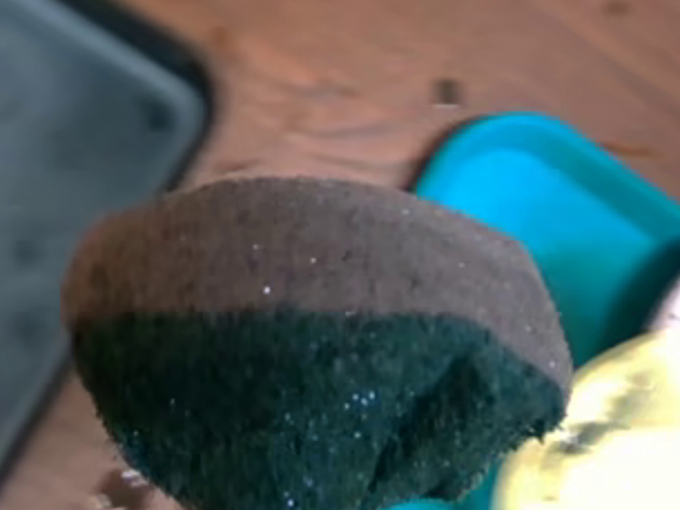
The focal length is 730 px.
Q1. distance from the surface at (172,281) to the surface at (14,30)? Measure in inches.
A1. 10.8in

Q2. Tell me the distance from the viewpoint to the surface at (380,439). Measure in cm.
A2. 7.0cm

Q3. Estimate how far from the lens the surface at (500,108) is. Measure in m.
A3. 0.357m

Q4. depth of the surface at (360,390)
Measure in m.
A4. 0.067m

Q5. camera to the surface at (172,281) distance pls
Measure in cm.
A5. 6.8cm

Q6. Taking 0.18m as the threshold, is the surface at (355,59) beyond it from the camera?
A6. yes

